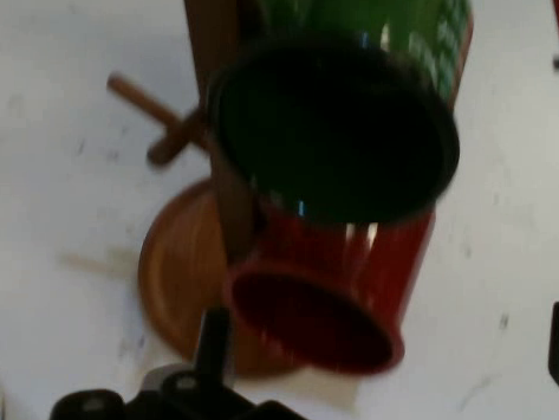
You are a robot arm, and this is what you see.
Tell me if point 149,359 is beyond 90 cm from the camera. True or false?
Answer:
false
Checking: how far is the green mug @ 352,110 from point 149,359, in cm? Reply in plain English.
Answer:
Estimated: 23.3 cm.
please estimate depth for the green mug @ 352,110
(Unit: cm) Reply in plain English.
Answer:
It's about 29.6 cm away.
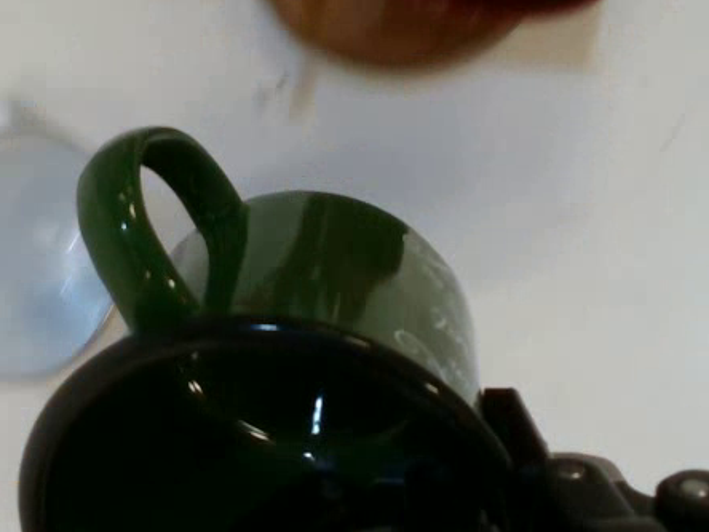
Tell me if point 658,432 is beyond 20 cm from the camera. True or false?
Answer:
true
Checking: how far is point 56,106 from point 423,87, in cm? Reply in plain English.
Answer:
Estimated: 20.2 cm.
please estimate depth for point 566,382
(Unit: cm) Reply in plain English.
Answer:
It's about 39.8 cm away.
